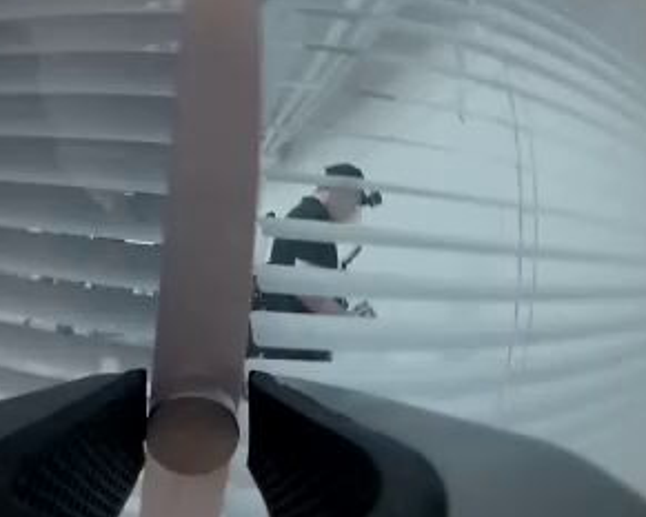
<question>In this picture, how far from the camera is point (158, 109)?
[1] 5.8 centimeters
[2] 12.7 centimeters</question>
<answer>2</answer>
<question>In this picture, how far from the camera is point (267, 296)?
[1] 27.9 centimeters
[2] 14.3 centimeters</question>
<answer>2</answer>
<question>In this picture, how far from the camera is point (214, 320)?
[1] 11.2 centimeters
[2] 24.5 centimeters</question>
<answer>1</answer>
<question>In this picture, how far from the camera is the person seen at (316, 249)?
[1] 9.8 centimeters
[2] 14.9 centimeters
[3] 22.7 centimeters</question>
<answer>2</answer>
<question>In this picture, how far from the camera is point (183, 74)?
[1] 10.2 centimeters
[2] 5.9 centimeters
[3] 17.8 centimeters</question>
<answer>1</answer>
